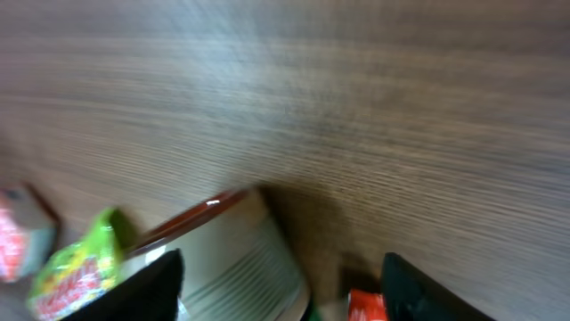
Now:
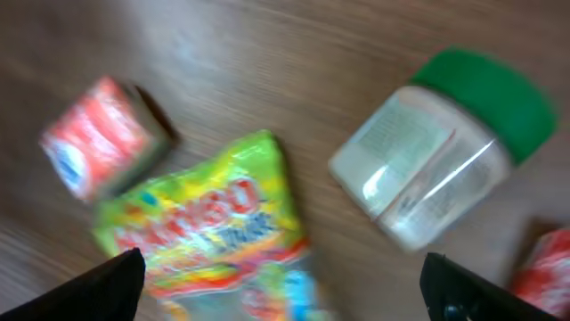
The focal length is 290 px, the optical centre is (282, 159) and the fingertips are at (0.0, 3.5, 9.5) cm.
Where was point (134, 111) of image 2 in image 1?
[12, 215]
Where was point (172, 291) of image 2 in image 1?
out of view
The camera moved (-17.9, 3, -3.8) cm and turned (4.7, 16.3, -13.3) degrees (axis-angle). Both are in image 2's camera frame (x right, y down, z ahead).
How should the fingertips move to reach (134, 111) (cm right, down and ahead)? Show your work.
Same point in image 1: (12, 215)
Lens distortion: small
Without the rotation = (12, 215) rotated by (-4.7, -16.3, 13.3) degrees = (-225, 165)
Parallax in x = -225 - 134 = -359 px
Pixels from centre = -225 - 282 = -507 px
Depth = (focal length * move right - pixels from centre * move ahead) / parallax = (290 * (-17.9) - (-507) * (-3.8)) / (-359) = (-5191 - 1926.6) / (-359) = -7117.6 / (-359) = 19.8 cm
Right of the camera = (x - centre x) * depth / focal length = (134 - 282) * 19.8 / 290 = -10.1 cm
Down from the camera = (y - centre y) * depth / focal length = (111 - 159) * 19.8 / 290 = -3.3 cm
Offset = (right, down, depth) - fingertips = (-10.1, -3.3, 19.8) - (0.0, 3.5, 9.5) = (-10.1, -6.8, 10.3) cm
Between the fingers? no
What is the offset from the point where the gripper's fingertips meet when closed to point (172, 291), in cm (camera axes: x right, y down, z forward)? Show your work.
Same point in image 1: out of view, so can't triangulate
Depth by eye ~ 19.3 cm
Right of the camera = (x - centre x) * depth / focal length = (172 - 282) * 19.3 / 290 = -7.3 cm
Down from the camera = (y - centre y) * depth / focal length = (291 - 159) * 19.3 / 290 = 8.8 cm
Offset = (right, down, depth) - fingertips = (-7.3, 8.8, 19.3) - (0.0, 3.5, 9.5) = (-7.3, 5.3, 9.8) cm
Between the fingers? no
